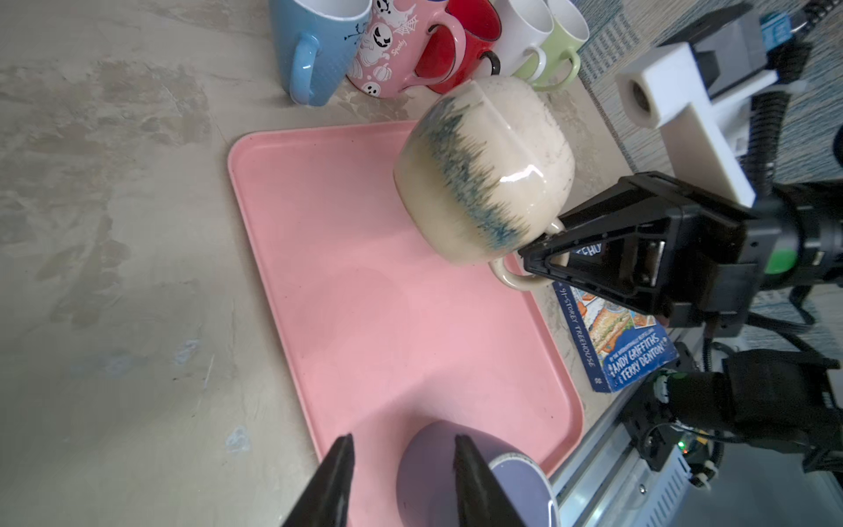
If a ripple spread out evenly in all directions from the camera, which object would it pass second, the blue mug at (317, 28) or the speckled beige mug at (484, 167)? Answer in JSON.
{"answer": "the blue mug"}

If your eyes travel up the frame, which of the blue mug at (317, 28) or the speckled beige mug at (484, 167) is the final one they meet? Answer in JSON.
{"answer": "the blue mug"}

With depth measured from the camera, does `depth(the speckled beige mug at (484, 167)) < depth(the blue mug at (317, 28))` hold? Answer in JSON.
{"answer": "yes"}

In the image, which direction should the blue mug at (317, 28) be nudged to increase its distance from the speckled beige mug at (484, 167), left or right? Answer in JSON.
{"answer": "left"}

Which direction, right or left, do you sweep the speckled beige mug at (484, 167) to get it farther from the gripper, as the camera sees it? Answer in JSON.
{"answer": "right"}

